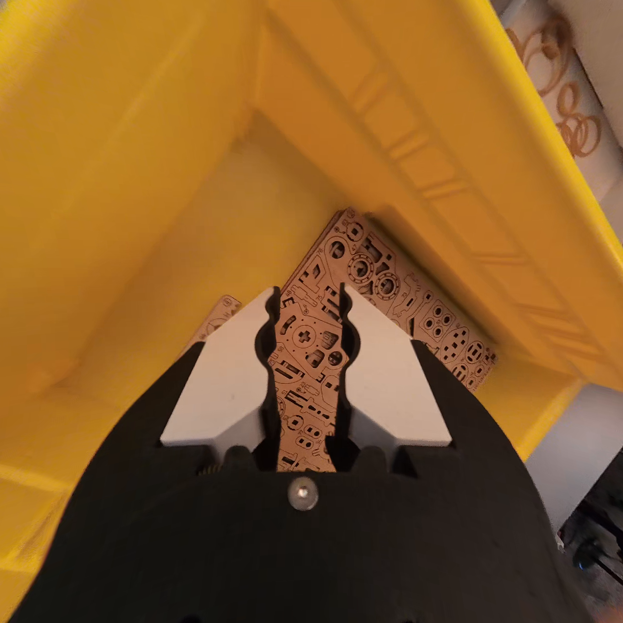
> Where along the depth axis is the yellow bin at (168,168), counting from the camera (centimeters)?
10.3
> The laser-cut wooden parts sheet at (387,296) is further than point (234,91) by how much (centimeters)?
7.2
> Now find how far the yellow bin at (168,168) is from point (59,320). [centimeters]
7.4
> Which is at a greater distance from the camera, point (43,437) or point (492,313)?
point (492,313)
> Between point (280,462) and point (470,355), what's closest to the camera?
point (280,462)
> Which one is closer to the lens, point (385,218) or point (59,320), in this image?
point (59,320)
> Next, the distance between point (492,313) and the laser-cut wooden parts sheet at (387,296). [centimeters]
7.2
